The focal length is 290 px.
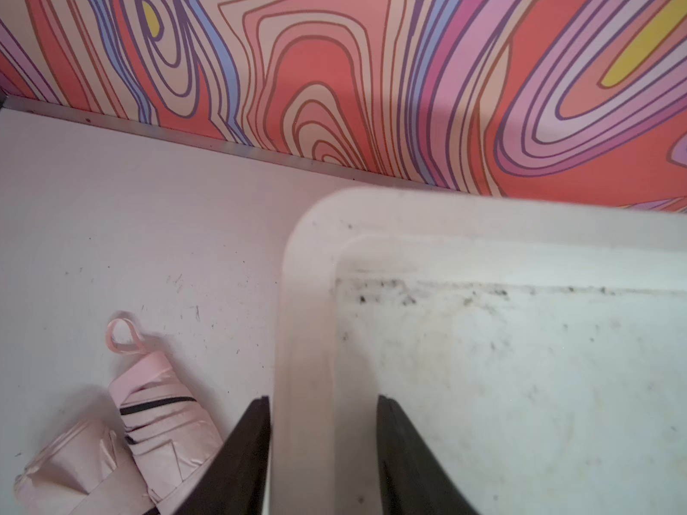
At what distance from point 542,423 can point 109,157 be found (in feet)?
1.590

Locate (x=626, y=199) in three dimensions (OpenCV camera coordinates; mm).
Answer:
(435, -85, 481)

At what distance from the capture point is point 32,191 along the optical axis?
1.044ft

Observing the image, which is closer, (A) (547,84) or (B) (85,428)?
(B) (85,428)

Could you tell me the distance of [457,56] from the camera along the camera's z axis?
306 millimetres

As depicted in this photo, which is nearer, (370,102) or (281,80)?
(281,80)

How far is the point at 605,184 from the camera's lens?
454 millimetres

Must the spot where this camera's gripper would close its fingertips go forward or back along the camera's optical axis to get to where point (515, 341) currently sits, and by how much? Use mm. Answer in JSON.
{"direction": "forward", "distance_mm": 23}

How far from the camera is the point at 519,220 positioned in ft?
0.303

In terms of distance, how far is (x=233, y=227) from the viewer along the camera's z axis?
36.0cm

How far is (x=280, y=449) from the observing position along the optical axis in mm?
66

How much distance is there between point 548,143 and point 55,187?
24.74 inches

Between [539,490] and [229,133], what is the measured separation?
0.452 metres

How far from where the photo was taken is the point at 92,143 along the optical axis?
0.353 meters

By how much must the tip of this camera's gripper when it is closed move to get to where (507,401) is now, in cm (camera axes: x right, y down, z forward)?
(6.7, 0.0, 1.5)

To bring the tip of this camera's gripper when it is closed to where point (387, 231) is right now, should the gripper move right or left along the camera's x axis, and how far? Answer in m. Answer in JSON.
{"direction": "right", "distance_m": 0.019}

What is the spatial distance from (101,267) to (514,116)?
517 millimetres

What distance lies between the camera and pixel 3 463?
0.241 m

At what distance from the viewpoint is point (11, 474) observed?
24.1cm

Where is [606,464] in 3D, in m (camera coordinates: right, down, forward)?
(0.094, 0.070, 0.112)

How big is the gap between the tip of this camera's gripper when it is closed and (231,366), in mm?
252

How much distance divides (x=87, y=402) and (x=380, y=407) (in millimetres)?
334

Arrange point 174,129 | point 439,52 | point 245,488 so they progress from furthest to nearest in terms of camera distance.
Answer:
point 174,129 → point 439,52 → point 245,488

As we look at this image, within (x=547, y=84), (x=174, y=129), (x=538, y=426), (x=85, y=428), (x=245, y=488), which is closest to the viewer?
(x=245, y=488)

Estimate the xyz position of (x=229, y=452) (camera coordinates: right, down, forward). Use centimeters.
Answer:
(-2.8, 4.5, 6.9)

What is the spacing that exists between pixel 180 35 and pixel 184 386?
34.7cm

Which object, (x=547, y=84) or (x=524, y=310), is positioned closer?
(x=524, y=310)
